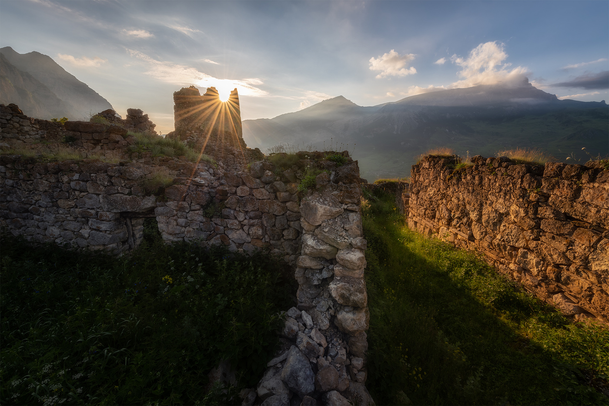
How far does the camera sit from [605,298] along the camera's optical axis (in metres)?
4.56

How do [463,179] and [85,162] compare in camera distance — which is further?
[463,179]

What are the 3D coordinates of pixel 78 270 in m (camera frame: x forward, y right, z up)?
(4.83, -5.24, -1.56)

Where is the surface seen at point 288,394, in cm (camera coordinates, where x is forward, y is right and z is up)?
(283, -22, -261)

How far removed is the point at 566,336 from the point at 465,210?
459 cm

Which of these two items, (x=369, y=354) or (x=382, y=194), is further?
(x=382, y=194)

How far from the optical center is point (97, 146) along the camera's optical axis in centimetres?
889

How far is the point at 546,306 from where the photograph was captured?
17.8ft

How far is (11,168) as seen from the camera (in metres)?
5.51

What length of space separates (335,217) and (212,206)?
3267 millimetres

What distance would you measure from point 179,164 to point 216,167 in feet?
5.10

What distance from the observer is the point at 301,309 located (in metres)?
3.97

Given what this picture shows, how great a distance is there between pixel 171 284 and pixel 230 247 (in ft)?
4.89

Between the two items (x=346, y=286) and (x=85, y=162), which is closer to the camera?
(x=346, y=286)

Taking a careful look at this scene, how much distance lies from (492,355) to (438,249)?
173 inches

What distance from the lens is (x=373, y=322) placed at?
4352 mm

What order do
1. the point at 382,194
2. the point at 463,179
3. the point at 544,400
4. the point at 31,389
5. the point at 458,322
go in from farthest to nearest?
the point at 382,194 → the point at 463,179 → the point at 458,322 → the point at 544,400 → the point at 31,389

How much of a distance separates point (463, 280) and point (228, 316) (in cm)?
706

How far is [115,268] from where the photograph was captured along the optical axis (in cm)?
481

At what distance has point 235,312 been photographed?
3.72 meters

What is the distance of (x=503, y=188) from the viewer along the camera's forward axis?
266 inches

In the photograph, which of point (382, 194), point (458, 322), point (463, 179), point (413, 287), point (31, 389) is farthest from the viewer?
point (382, 194)

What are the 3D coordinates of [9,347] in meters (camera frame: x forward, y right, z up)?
(3.26, -4.62, -2.27)
